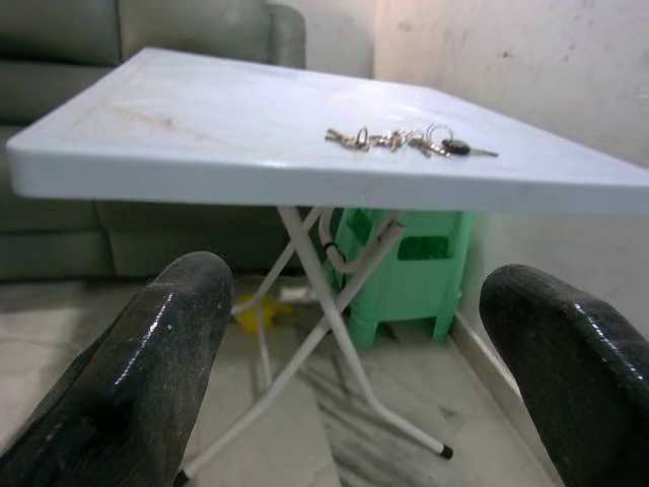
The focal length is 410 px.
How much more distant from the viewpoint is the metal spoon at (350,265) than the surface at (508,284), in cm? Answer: No metal spoon visible
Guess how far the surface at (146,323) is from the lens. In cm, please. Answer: 6.7
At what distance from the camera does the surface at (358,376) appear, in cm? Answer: 84.5
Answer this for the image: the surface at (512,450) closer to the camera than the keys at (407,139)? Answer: No
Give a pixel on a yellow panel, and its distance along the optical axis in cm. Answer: No yellow panel in view
